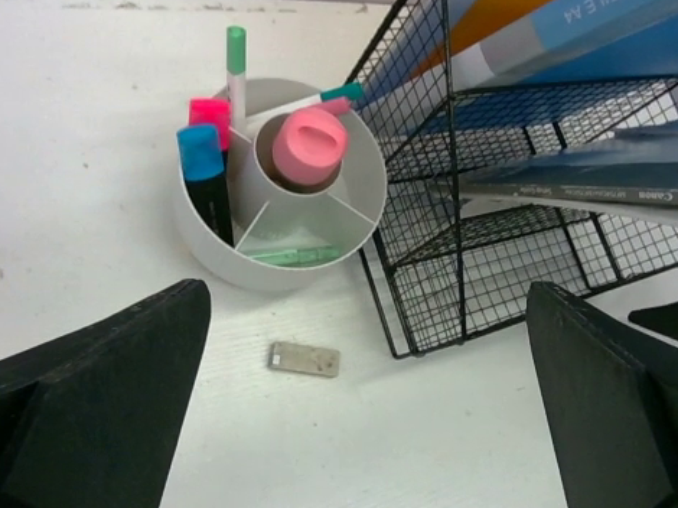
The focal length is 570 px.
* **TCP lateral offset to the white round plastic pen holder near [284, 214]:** 68 millimetres left
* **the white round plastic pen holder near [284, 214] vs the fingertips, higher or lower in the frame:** higher
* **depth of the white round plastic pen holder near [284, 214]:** 399 millimetres
